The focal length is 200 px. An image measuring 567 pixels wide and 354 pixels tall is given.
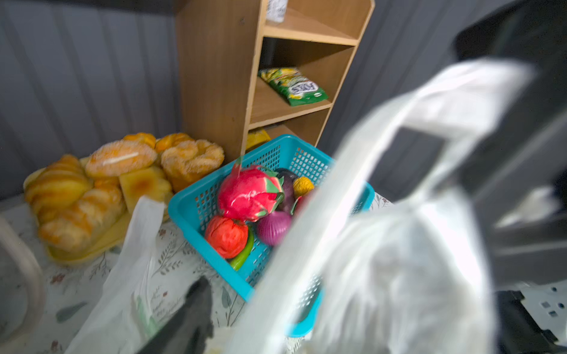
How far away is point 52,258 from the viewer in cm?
29.7

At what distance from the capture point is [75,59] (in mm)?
343

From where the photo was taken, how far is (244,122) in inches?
14.75

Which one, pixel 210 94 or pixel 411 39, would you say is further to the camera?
pixel 411 39

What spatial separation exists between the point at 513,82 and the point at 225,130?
16.76 inches

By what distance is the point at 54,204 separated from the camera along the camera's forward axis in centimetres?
32.6

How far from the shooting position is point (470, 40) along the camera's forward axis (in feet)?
0.265

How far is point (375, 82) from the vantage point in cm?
57.1

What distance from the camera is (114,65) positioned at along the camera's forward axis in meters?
0.387

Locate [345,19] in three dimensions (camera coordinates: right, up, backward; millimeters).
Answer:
(147, 353, -483)

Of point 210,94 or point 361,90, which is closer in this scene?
point 210,94

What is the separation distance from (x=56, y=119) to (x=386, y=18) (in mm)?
732

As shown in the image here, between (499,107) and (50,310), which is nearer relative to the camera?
(499,107)

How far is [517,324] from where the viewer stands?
290 mm

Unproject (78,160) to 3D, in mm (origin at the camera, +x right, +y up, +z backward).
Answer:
(-412, 31, -405)

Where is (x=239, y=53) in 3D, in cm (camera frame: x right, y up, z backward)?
(-7.0, 18.3, -32.1)

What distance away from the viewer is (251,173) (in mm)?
355

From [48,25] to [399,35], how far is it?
2.232 ft

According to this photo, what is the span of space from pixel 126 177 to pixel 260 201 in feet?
0.853

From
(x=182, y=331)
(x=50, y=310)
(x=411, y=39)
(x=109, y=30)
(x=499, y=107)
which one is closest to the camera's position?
(x=499, y=107)

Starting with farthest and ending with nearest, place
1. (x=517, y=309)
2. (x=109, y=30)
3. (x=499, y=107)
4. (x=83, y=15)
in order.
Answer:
(x=109, y=30)
(x=83, y=15)
(x=517, y=309)
(x=499, y=107)

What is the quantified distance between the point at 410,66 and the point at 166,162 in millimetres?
609

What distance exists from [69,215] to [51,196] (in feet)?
0.193
